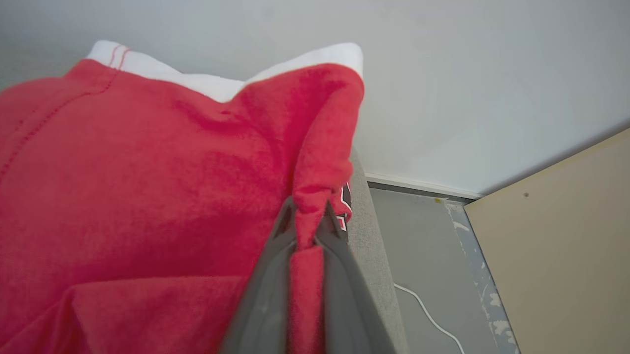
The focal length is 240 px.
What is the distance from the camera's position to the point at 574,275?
1.839 ft

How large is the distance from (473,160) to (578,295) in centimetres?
42.1

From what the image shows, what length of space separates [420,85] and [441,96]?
0.178 feet

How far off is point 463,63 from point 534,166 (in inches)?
19.08

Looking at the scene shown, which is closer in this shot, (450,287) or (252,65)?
(252,65)

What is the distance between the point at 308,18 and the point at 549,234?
82.0 cm

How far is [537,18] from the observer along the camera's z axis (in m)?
0.35

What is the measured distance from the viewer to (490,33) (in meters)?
0.36

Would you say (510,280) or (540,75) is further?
(510,280)

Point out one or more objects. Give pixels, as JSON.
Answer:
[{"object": "red garment", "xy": [146, 186]}]

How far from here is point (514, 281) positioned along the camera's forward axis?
0.68 m

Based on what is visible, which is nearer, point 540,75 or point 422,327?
point 540,75

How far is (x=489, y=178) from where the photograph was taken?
0.70 m

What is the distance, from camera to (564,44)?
1.245ft

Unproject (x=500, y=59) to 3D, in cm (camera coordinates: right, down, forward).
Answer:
(30.0, -19.2, 39.6)

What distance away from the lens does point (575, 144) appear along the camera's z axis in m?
0.60

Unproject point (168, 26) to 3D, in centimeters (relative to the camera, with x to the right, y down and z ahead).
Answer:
(-18.9, -19.4, 32.0)

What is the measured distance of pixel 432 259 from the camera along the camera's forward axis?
2.262 feet
